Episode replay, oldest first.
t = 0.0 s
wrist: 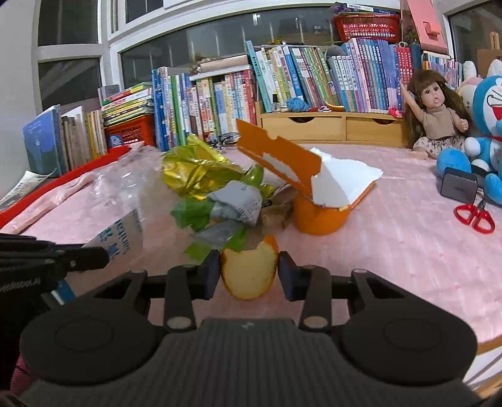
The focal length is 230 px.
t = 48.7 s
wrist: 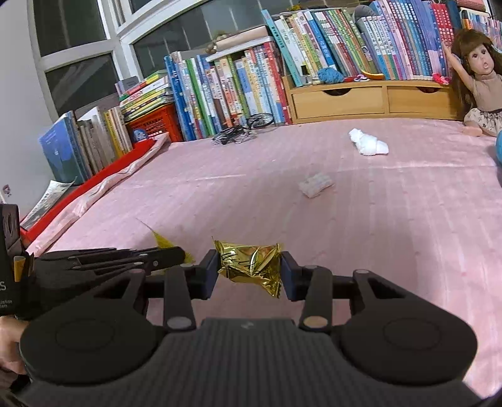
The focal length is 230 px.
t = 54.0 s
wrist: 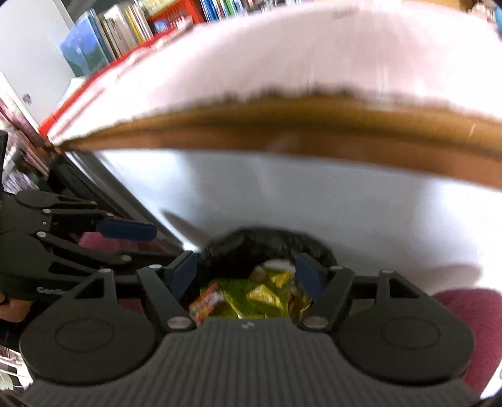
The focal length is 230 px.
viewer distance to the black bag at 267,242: 0.372 m
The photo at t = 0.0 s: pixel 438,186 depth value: 0.305 m
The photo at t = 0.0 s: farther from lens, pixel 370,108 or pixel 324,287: pixel 370,108
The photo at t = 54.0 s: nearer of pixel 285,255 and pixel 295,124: pixel 295,124
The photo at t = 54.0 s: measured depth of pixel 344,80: 0.113 m
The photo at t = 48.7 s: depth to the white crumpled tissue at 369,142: 0.311 m
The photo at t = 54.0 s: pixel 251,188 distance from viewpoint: 0.321 m
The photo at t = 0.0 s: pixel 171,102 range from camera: 0.705 m
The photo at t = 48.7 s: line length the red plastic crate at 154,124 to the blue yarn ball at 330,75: 0.569 m
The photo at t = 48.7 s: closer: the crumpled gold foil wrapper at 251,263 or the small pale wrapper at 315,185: the crumpled gold foil wrapper
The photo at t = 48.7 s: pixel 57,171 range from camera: 0.584 m
